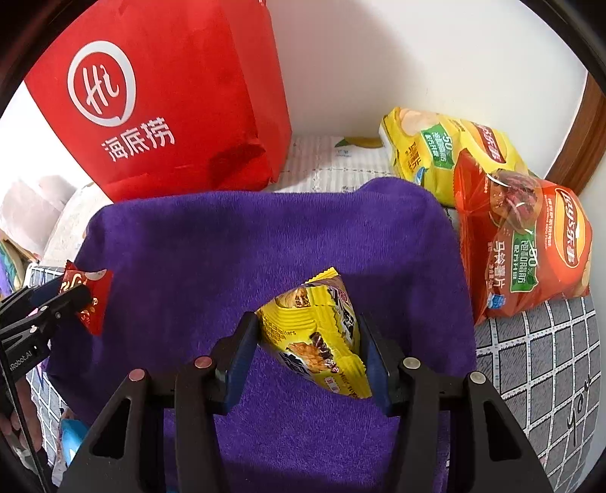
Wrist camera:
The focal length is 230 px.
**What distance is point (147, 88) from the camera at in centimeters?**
10.4 centimetres

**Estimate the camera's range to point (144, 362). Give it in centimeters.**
13.5 centimetres

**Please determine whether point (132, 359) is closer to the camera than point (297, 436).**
no

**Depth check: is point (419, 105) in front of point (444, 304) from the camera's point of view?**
no

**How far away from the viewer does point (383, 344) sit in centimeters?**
8.1 centimetres

